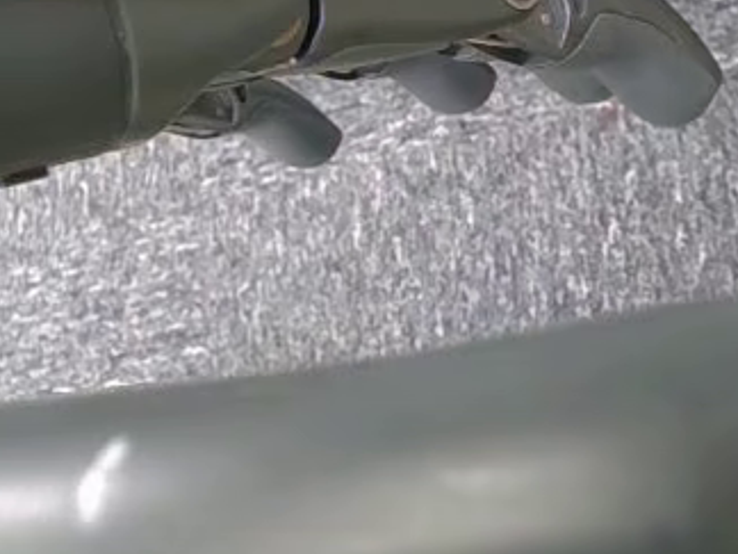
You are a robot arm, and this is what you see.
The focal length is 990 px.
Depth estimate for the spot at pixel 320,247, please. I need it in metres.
0.579 metres
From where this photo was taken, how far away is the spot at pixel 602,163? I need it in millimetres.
511 millimetres
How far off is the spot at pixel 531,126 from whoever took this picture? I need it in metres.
0.531 metres
